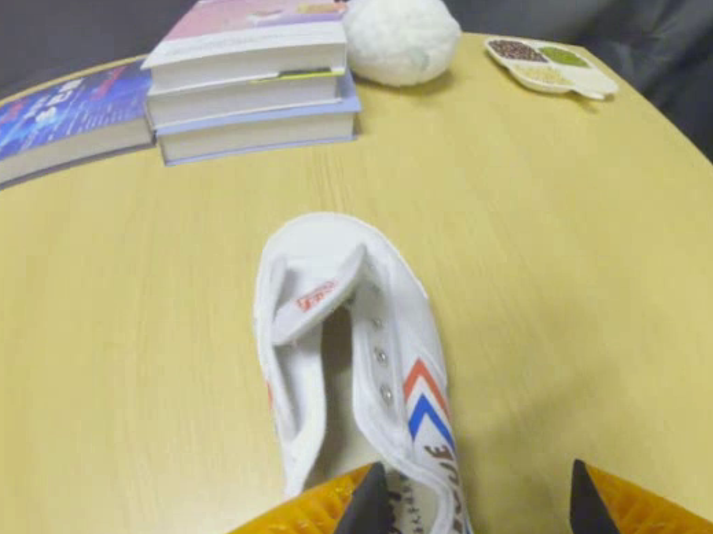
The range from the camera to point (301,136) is 37.5 centimeters.
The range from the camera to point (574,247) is 30.4 centimeters.
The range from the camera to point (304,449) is 16.5 centimeters.
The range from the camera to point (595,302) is 27.0 centimeters.
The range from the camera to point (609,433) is 20.8 centimeters.
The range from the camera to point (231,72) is 31.9 centimeters.
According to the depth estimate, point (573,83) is 47.5 centimeters from the camera.
